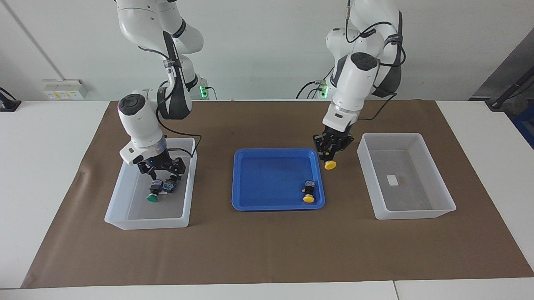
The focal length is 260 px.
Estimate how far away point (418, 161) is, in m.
1.030
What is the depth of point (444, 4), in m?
1.531
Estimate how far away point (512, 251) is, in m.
0.859
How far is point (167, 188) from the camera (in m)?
0.938
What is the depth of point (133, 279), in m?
0.778
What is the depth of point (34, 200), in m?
0.915
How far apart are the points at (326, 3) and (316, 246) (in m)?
1.353
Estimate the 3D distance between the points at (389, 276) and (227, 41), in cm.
154.3
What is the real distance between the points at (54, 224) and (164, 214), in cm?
36.3
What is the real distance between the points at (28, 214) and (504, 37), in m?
2.754
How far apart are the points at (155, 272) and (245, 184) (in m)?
0.406
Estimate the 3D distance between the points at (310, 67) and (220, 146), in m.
1.099
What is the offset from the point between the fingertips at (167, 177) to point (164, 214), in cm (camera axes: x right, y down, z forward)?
0.3, 12.6, -2.6
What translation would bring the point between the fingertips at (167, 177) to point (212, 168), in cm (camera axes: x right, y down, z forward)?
14.4, -2.6, 9.3
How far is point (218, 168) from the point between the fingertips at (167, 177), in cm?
19.5
